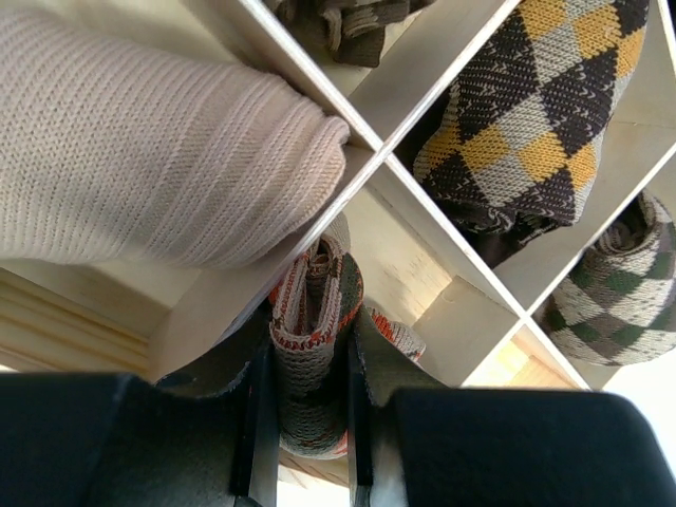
The extra depth of the spot at pixel (189, 223) over the spot at pixel (624, 401) is 0.065 m.
By my estimate, the spot at pixel (528, 22) is 0.129 m from the camera.
Along the camera's viewing axis, the spot at pixel (469, 147) is 0.137 m out.
From where the picture was taken, the spot at pixel (477, 335) is about 0.192 m away.
